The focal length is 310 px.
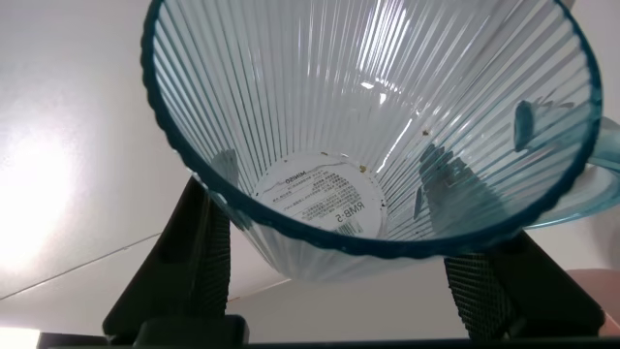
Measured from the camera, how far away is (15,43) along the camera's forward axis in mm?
253

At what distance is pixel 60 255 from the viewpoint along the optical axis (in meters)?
0.471

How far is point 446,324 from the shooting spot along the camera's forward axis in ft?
2.082

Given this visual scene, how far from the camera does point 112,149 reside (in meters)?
0.337

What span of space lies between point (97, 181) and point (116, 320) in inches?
14.54

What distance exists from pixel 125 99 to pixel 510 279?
32.4 cm

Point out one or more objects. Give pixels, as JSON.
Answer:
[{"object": "cup", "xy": [368, 126]}]

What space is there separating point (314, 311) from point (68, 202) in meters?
0.541

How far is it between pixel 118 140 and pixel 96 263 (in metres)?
0.293

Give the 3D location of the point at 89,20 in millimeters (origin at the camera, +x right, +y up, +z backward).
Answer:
(-169, 120, -244)

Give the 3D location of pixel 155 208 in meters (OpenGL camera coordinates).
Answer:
(-0.202, -0.048, -0.425)

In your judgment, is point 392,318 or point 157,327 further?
point 392,318

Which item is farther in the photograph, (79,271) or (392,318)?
(392,318)

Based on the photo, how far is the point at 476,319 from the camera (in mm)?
85

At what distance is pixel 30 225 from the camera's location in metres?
0.409

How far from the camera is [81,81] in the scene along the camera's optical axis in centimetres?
27.7

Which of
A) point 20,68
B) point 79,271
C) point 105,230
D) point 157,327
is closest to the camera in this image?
point 157,327

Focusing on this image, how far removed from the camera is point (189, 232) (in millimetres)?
81
